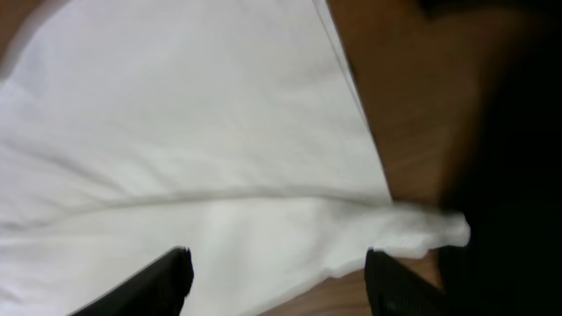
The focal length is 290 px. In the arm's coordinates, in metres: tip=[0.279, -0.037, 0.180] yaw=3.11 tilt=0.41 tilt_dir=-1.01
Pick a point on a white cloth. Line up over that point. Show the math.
White cloth: pixel (186, 140)
Where the gripper would land: (325, 176)
Gap right in the image ≈ -0.152 m
Gap up in the image ≈ 0.033 m
Image right, in the arm's axes = (cos(yaw), sin(yaw)) = (cos(3.11), sin(3.11)) = (-1.000, 0.032)
Image up, in the arm's axes = (-sin(yaw), cos(yaw)) = (-0.032, -1.000)
Move = gap right · image right + gap up · image up = -0.152 · (-1.000, 0.032) + 0.033 · (-0.032, -1.000) = (0.151, -0.038) m
New position = tip + move = (0.279, -0.037) + (0.151, -0.038) = (0.430, -0.075) m
Distance to move = √(0.151² + (-0.038)²) = 0.156 m
Lined up already (within 0.02 m)? 0.156 ≥ 0.02, so no
